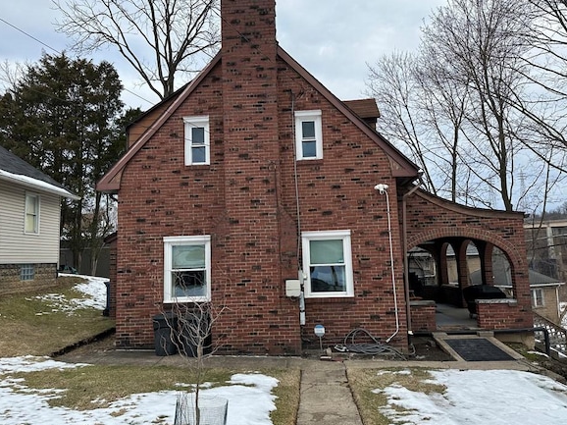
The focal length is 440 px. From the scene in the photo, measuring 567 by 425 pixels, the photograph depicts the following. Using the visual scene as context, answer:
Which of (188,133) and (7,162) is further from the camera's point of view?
(7,162)

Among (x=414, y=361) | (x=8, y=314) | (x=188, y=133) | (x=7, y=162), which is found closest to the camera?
(x=414, y=361)

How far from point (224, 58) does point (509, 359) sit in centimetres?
875

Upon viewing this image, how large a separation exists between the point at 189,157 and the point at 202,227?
5.53 feet

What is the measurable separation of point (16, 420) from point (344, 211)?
6953mm

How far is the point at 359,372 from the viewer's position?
7.64 metres

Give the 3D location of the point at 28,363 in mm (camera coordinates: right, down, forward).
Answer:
(-4835, 2866, 8286)

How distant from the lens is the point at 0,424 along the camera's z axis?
17.1 ft

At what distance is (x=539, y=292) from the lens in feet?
97.1

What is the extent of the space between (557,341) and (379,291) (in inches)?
286

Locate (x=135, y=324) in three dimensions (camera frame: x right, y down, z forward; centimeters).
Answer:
(-330, 249, 976)

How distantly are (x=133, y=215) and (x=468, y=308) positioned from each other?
10666mm

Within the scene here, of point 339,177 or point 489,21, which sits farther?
point 489,21

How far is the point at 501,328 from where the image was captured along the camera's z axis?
10.9 metres

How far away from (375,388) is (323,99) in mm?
6337

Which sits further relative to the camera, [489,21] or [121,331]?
[489,21]

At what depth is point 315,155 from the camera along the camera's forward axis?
10.2m

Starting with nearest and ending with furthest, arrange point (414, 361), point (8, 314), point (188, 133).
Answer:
point (414, 361) → point (188, 133) → point (8, 314)

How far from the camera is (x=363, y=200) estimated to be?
9.82m

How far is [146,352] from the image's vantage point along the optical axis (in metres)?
9.52

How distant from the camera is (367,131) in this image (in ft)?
32.8

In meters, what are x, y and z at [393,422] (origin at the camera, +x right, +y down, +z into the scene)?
(1.35, 2.56, 5.42)

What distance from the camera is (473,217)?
11.3 metres
